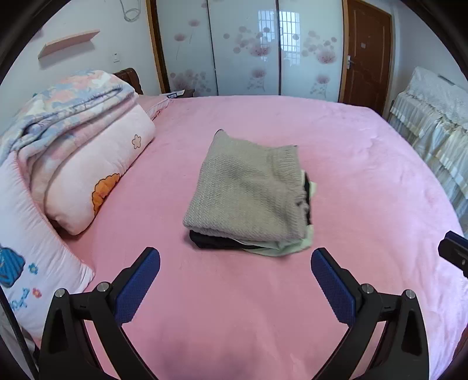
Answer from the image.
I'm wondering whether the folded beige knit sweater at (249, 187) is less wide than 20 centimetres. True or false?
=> False
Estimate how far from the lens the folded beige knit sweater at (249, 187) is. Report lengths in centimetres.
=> 38.9
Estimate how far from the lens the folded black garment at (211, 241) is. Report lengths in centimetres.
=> 37.6
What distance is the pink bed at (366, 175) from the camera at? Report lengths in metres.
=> 0.509
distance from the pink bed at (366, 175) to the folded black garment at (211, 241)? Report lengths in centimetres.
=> 56.4
